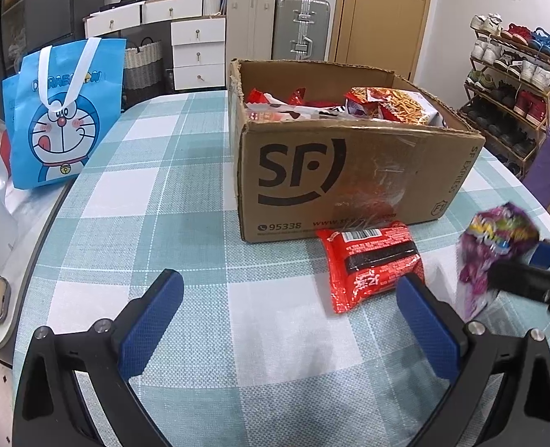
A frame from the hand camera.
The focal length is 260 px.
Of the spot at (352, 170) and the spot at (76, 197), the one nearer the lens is the spot at (352, 170).
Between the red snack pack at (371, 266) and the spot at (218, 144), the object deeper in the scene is the spot at (218, 144).
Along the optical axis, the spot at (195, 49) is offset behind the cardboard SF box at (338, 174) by 1101 millimetres.
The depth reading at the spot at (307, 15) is 1150 millimetres.
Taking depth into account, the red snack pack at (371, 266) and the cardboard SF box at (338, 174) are 65 millimetres apart.
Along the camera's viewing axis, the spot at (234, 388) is 124 millimetres out.
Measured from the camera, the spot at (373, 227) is 189 millimetres away.
